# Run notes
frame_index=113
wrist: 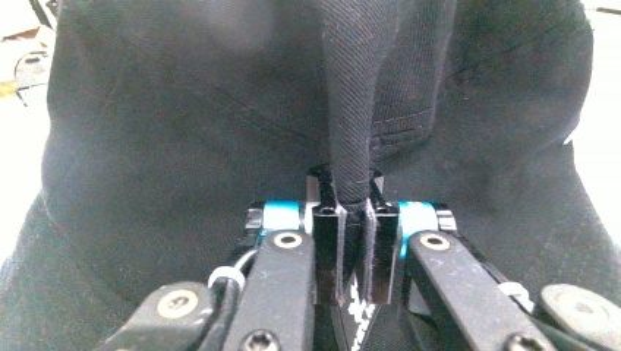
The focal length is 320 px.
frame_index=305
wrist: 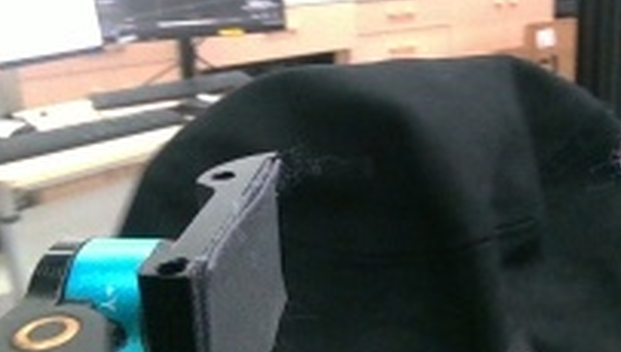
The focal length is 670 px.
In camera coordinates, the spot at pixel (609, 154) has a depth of 9 in.
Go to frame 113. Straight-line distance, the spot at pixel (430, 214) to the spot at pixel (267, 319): 2 in.
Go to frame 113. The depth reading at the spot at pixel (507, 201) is 7 in.
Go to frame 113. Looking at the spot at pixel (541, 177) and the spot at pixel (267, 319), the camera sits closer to the spot at pixel (267, 319).
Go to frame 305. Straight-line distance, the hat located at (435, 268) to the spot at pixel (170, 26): 69 in.
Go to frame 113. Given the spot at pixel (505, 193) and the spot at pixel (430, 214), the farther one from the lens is the spot at pixel (505, 193).
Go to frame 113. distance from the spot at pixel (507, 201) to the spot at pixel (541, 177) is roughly 1 in
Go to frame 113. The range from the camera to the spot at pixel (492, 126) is 7 in.
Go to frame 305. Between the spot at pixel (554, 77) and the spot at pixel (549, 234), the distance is 2 in.
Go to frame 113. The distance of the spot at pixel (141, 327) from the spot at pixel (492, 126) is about 8 in.
